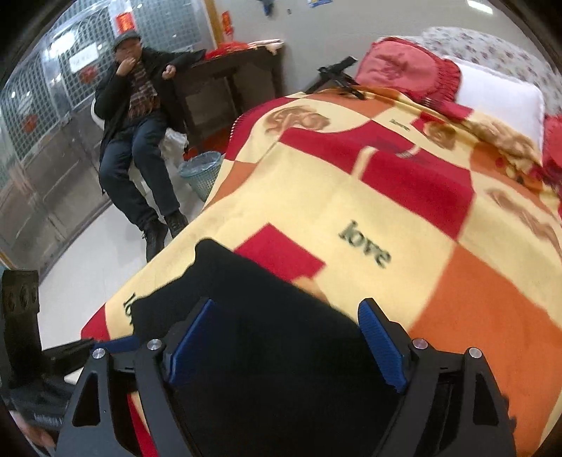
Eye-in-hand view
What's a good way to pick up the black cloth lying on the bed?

Pinch a raised fold and lift gently

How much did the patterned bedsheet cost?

Can't tell from the photo

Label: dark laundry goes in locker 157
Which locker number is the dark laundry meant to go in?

Locker 157

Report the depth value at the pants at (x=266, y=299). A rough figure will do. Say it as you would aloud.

one hundred fifty-two millimetres

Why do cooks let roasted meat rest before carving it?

Resting helps the meat hold on to its juices when it is cut.

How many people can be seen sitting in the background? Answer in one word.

One

